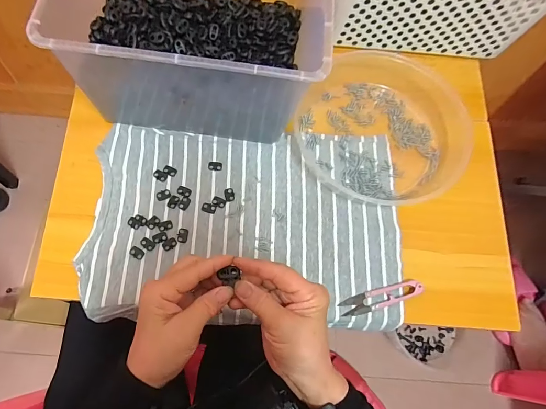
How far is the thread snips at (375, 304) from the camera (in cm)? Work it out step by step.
Edges: (340, 310), (421, 284)
Actual size ≈ 10.3 cm
Size in the image = sqrt((421 - 340)^2 + (310 - 284)^2) = 85 px
Focal length ≈ 340 px
Depth = focal length * actual size / size in the image = 340 * 10.3 / 85 = 41.2 cm
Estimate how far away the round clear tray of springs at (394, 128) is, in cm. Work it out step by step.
Edges: (293, 129), (473, 129)
Actual size ≈ 24.7 cm
Size in the image = 473 - 293 = 180 px
Depth = focal length * actual size / size in the image = 340 * 24.7 / 180 = 46.7 cm
